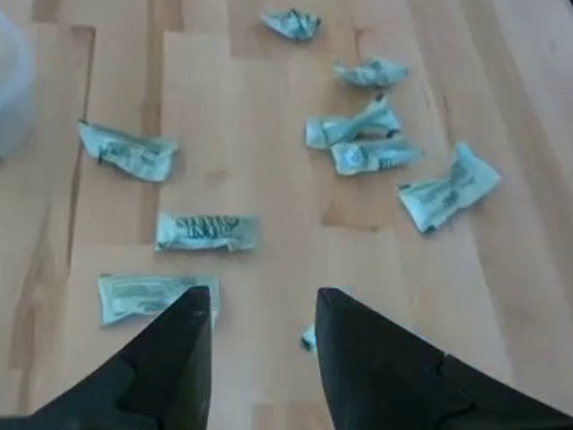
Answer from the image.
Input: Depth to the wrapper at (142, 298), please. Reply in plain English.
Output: The distance from the camera to the wrapper at (142, 298) comes out to 0.247 m.
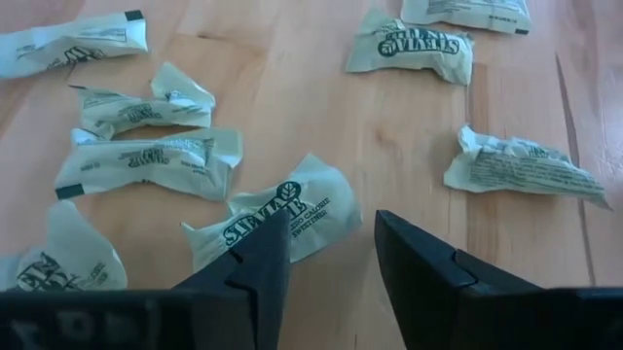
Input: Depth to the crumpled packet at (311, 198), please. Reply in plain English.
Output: The distance from the camera to the crumpled packet at (311, 198) comes out to 0.110 m.
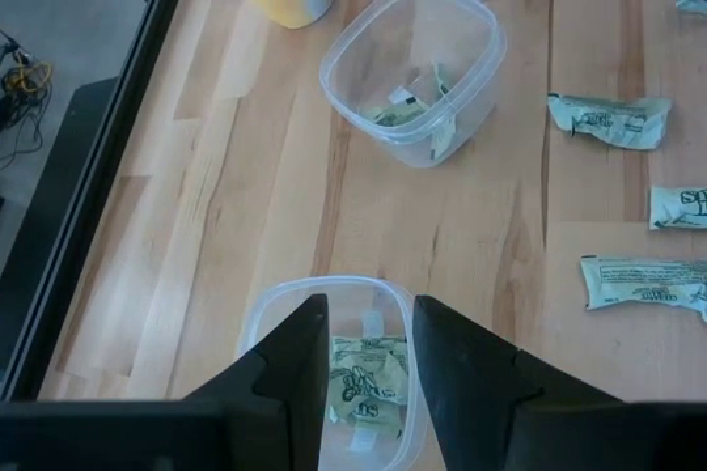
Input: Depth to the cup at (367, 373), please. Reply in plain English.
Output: The distance from the camera to the cup at (367, 373) comes out to 0.208 m.
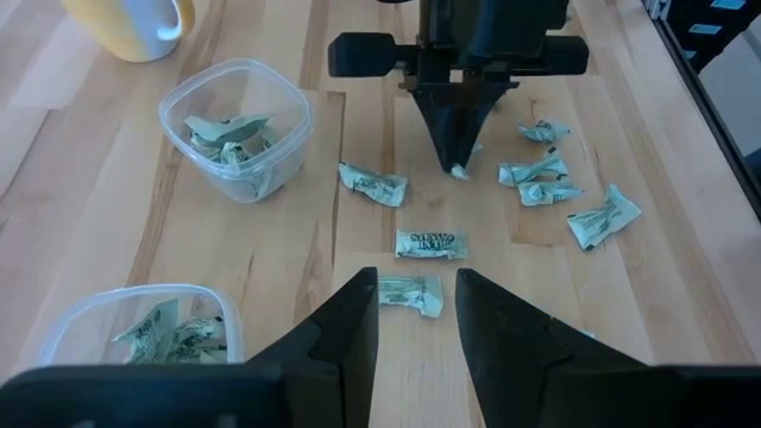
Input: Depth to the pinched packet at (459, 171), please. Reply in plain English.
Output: The distance from the camera to the pinched packet at (459, 171) comes out to 0.308 m.
